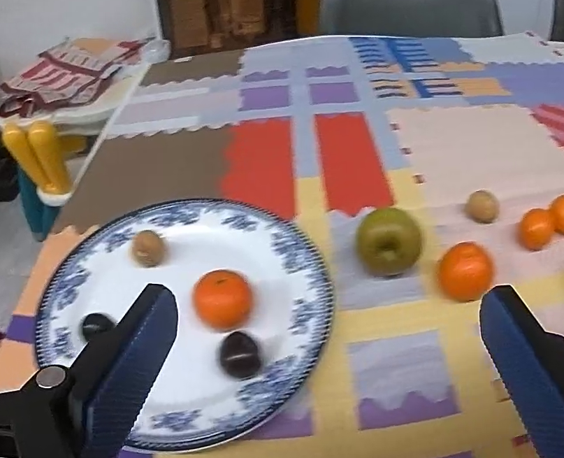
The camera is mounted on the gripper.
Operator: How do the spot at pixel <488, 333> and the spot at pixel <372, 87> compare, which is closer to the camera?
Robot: The spot at pixel <488, 333>
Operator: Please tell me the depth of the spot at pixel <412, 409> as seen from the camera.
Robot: 22.9 cm
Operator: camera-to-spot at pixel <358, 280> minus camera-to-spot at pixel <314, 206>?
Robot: -6.5 cm
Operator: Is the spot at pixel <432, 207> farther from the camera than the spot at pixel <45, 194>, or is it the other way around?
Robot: The spot at pixel <45, 194>
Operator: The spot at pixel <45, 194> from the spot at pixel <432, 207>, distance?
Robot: 125.1 cm
